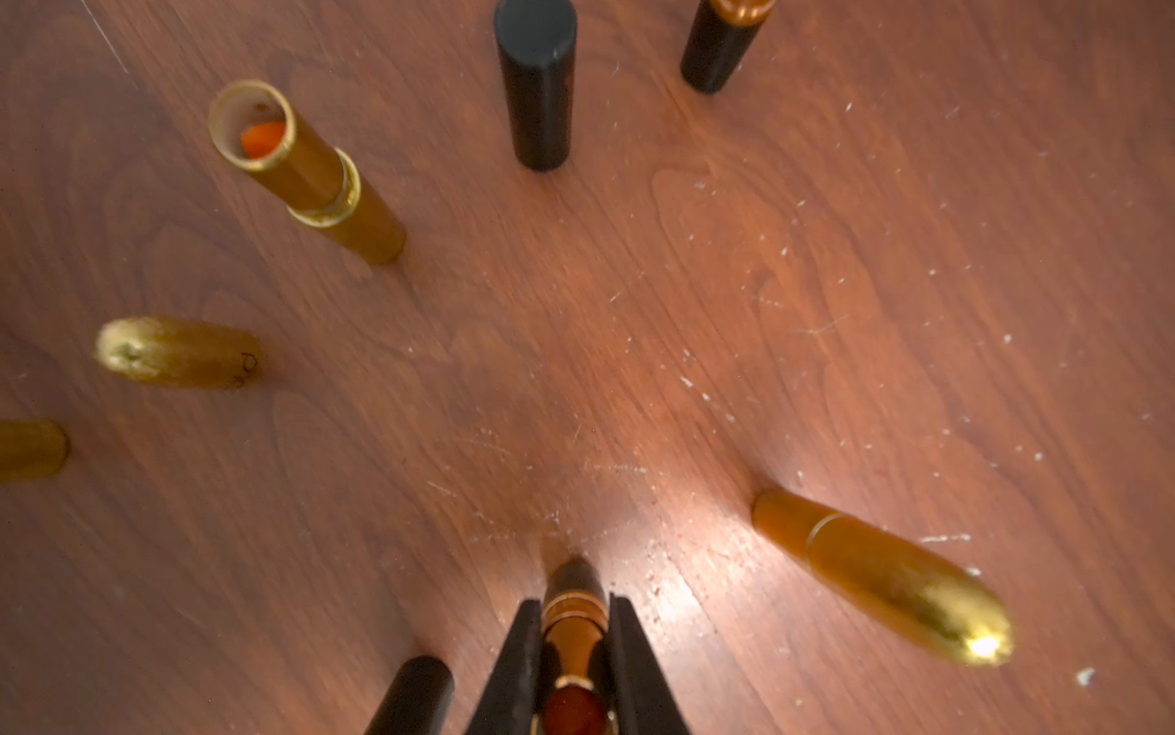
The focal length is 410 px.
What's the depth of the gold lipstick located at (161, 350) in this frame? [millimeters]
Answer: 108 mm
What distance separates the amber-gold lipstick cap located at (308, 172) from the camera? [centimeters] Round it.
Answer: 9 cm
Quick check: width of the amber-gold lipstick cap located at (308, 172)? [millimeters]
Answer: 16 mm
